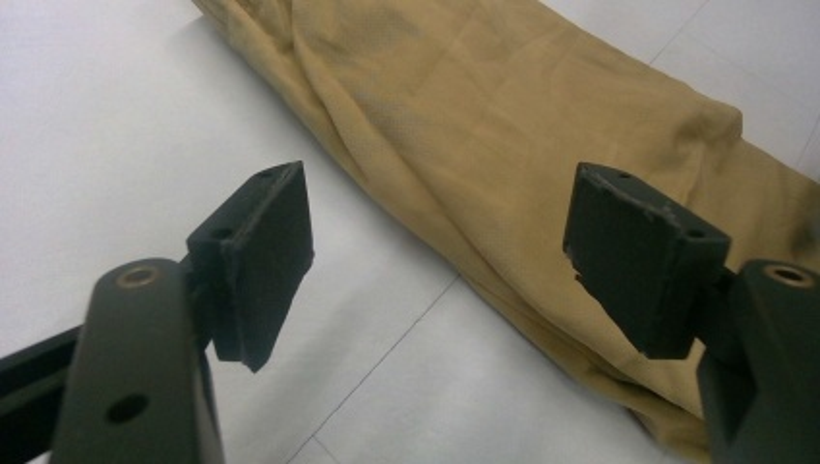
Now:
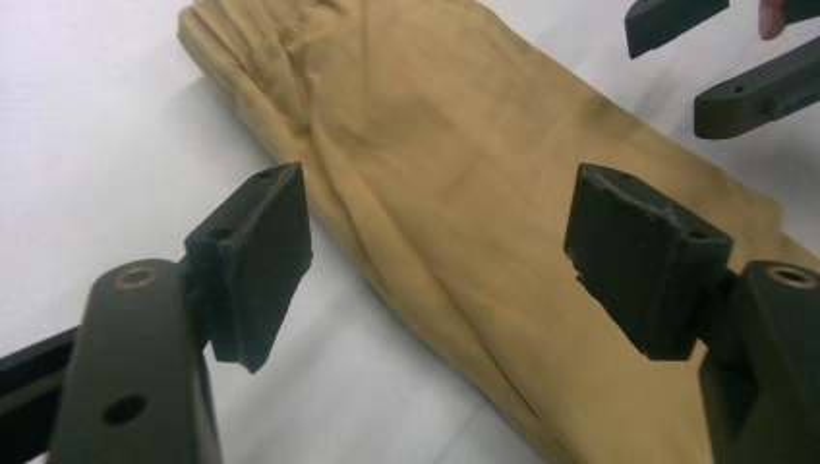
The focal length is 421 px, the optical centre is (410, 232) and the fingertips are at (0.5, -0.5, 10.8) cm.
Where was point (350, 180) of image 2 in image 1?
[327, 83]
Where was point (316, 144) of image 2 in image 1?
[298, 55]
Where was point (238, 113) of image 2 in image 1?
[230, 38]
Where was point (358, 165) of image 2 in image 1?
[335, 69]
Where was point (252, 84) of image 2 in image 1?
[240, 8]
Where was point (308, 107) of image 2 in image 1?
[290, 23]
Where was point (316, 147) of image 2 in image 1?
[298, 59]
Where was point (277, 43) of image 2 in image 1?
out of view
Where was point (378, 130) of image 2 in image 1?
[351, 39]
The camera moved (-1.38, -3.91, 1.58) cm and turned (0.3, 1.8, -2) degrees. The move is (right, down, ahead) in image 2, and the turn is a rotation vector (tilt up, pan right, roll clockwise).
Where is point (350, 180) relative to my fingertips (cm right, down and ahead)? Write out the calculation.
In image 1: (327, 83)
Lens distortion: small
Corrected for the turn = (327, 83) rotated by (-0.3, -1.8, 2) degrees = (319, 81)
Shift in y = 81 − 180 = -99 px
Pixels from centre = 81 − 232 = -151 px
Depth = (focal length × move down − pixels from centre × move ahead) ÷ shift = (421 × (-3.91) − (-151) × 1.58) ÷ (-99) = (-1646.11 − (-238.58)) ÷ (-99) = -1407.53 ÷ (-99) = 14.2 cm
Right of the camera = (x − centre x) × depth ÷ focal length = (350 − 410) × 14.2 ÷ 421 = -2.0 cm
Down from the camera = (y − centre y) × depth ÷ focal length = (180 − 232) × 14.2 ÷ 421 = -1.8 cm
From the fingertips = (right, down, depth) − fingertips = (-2.0, -1.8, 14.2) − (0.5, -0.5, 10.8) = (-2.5, -1.3, 3.4) cm
Between the fingers? no
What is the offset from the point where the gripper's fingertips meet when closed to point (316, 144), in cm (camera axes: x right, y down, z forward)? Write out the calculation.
In image 1: (298, 55)
Lens distortion: small
Corrected for the turn = (298, 55) rotated by (-0.3, -1.8, 2) degrees = (290, 52)
Shift in y = 52 − 144 = -92 px
Pixels from centre = 52 − 232 = -180 px
Depth = (focal length × move down − pixels from centre × move ahead) ÷ shift = (421 × (-3.91) − (-180) × 1.58) ÷ (-92) = (-1646.11 − (-284.4)) ÷ (-92) = -1361.71 ÷ (-92) = 14.8 cm
Right of the camera = (x − centre x) × depth ÷ focal length = (316 − 410) × 14.8 ÷ 421 = -3.3 cm
Down from the camera = (y − centre y) × depth ÷ focal length = (144 − 232) × 14.8 ÷ 421 = -3.1 cm
From the fingertips = (right, down, depth) − fingertips = (-3.3, -3.1, 14.8) − (0.5, -0.5, 10.8) = (-3.8, -2.6, 4.0) cm
Between the fingers? no
